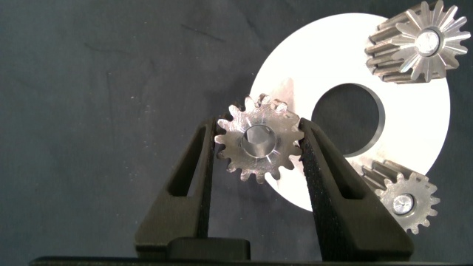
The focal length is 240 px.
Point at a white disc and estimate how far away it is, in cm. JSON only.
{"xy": [315, 62], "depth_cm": 15.8}
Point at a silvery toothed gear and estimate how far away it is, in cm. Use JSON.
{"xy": [260, 139], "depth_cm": 11.2}
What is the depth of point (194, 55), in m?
0.163
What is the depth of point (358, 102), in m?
0.166
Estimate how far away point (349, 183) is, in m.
0.085
